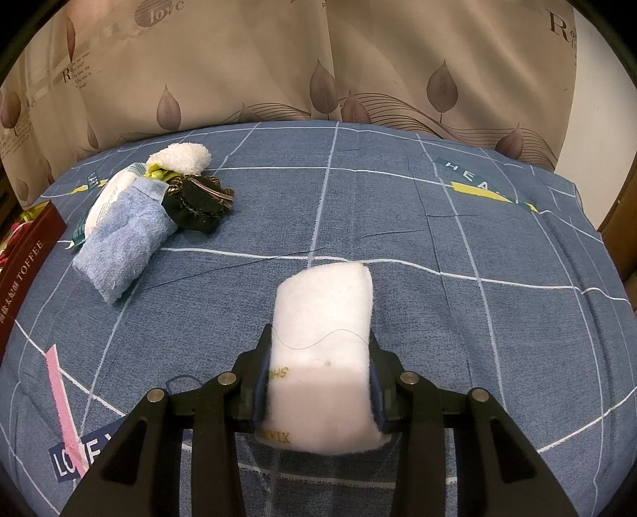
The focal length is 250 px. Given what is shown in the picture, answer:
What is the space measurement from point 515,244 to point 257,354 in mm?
229

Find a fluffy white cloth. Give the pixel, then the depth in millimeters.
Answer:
(183, 157), 192 millimeters

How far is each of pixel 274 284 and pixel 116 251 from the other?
11.2 cm

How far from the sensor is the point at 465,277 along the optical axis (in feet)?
0.489

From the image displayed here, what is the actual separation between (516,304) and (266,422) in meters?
0.175

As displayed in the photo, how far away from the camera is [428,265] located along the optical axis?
155 millimetres

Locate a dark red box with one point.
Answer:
(24, 267)

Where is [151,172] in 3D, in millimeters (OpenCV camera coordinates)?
(-161, -95, 186)

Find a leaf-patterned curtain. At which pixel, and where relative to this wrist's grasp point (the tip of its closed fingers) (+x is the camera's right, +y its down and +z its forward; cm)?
(319, 60), offset (0.2, -32.1, 11.3)

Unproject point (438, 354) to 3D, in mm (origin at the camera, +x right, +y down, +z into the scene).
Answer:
(66, 46, 115)

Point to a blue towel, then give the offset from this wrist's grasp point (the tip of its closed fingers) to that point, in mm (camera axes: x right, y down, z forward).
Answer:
(124, 239), offset (-135, -58, 2)

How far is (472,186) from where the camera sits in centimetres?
22.8

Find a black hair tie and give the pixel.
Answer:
[199,203]

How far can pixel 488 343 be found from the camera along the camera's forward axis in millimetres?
117

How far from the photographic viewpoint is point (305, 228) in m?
0.177

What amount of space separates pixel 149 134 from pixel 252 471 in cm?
53.1

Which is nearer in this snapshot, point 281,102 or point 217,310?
point 217,310

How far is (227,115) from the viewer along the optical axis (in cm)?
32.7

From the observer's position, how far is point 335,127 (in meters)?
0.310

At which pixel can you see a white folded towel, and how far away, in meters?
(325, 338), 0.089 meters

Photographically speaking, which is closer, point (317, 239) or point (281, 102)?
point (317, 239)

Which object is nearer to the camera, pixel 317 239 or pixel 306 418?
pixel 306 418

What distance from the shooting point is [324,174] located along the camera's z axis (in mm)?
226
